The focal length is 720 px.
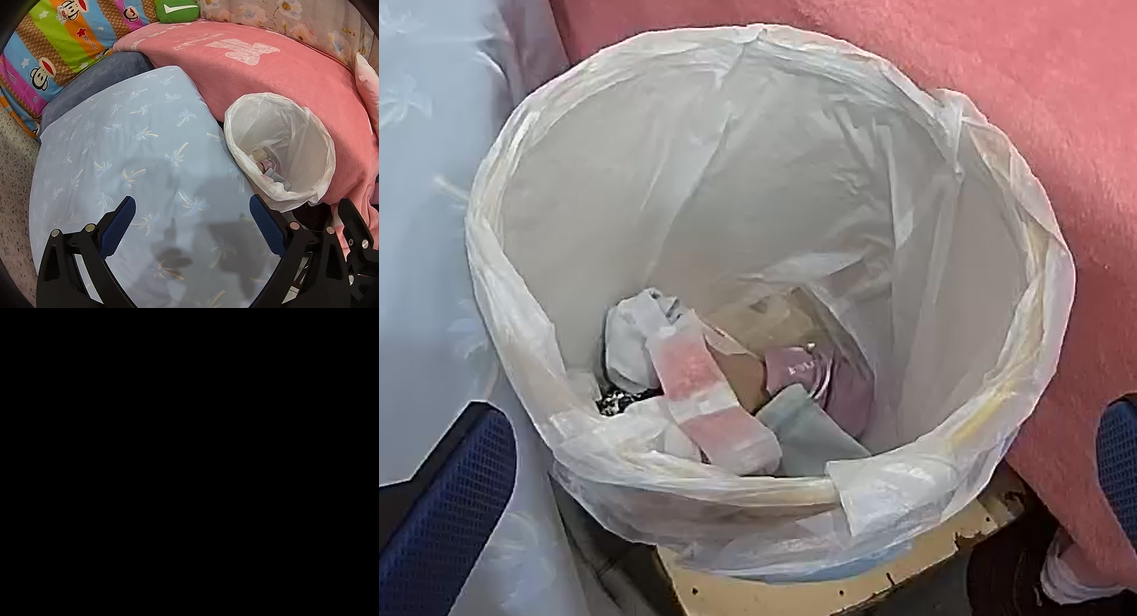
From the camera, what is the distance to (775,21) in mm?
390

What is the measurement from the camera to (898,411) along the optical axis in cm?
44.9

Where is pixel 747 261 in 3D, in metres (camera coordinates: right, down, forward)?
(-0.008, -0.032, 0.489)

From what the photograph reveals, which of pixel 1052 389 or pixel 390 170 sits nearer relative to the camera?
pixel 390 170

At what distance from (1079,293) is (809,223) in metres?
0.183

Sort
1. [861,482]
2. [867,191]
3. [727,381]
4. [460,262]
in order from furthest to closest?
[727,381], [867,191], [460,262], [861,482]

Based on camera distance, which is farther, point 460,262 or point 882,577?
point 882,577

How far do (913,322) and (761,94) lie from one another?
15.6cm

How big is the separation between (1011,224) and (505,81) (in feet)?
0.932

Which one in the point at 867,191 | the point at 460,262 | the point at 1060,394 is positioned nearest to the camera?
the point at 460,262

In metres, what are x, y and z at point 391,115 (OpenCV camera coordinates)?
(-0.197, -0.096, 0.342)

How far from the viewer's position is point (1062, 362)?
1.162 feet

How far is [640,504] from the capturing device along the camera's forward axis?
246mm

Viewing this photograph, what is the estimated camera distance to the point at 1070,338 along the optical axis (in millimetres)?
343

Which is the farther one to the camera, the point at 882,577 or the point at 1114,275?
the point at 882,577

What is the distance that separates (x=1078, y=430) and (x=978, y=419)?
15.4cm

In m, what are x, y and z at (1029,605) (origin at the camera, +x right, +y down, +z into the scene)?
(0.200, 0.233, 0.493)

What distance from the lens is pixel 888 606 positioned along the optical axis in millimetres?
912

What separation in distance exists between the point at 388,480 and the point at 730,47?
0.264 metres

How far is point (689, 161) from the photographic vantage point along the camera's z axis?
0.413 meters

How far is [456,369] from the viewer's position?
0.267 m

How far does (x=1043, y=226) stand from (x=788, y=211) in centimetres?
19.0

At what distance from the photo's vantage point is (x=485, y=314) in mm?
262
